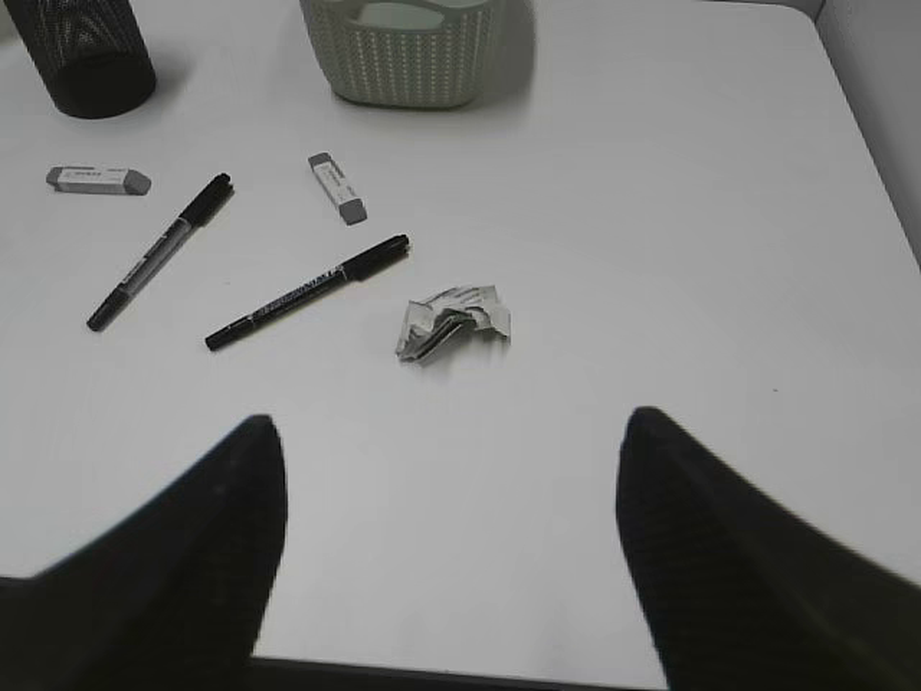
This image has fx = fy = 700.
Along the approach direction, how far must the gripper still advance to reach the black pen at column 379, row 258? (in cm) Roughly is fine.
32 cm along the approach axis.
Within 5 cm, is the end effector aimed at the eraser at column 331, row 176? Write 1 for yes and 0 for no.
0
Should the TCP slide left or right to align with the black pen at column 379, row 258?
That's left.
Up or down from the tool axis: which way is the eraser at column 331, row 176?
It's down.
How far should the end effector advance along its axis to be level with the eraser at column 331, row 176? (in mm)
387 mm along the approach axis.
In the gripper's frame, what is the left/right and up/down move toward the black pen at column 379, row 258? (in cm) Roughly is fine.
Move 4 cm left and 8 cm down.
